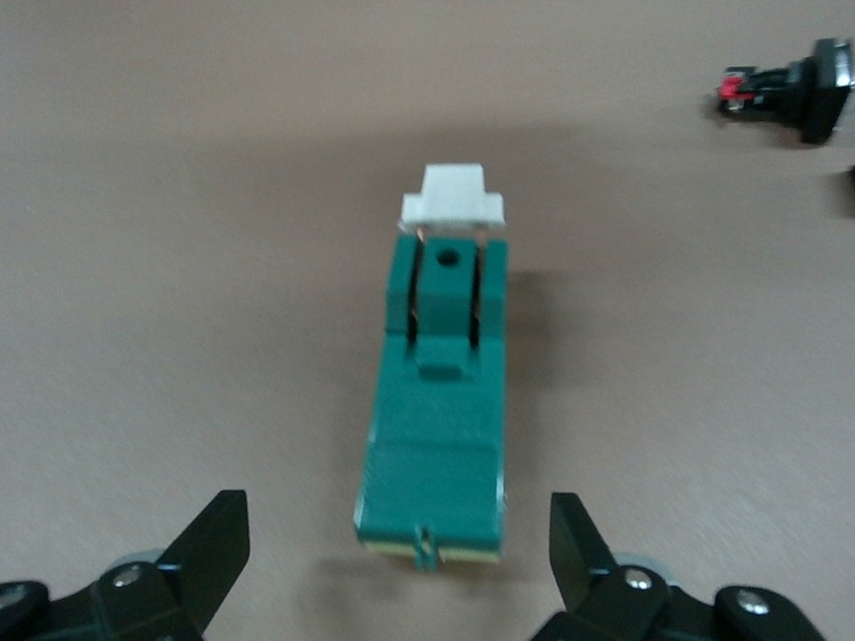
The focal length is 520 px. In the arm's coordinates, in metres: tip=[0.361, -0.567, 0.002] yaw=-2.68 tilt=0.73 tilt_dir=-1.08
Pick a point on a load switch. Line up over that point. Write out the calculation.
Load switch: at (441, 401)
Going straight down, the gripper lands at: (399, 521)
Gap right in the image: about 0.015 m
Gap up in the image: about 0.034 m
Image right, in the arm's axes = (cos(yaw), sin(yaw)) = (cos(-2.68), sin(-2.68)) = (-0.895, -0.445)
Image up, in the arm's axes = (-sin(yaw), cos(yaw)) = (0.445, -0.895)
Move = gap right * image right + gap up * image up = 0.015 * (-0.895, -0.445) + 0.034 * (0.445, -0.895) = (0.002, -0.037) m
Target = tip + move = (0.361, -0.567) + (0.002, -0.037) = (0.363, -0.604) m
Length of the move = sqrt(0.002^2 + (-0.037)^2) = 0.037 m
Lined up already (within 0.02 m)? 0.037 >= 0.02, so no
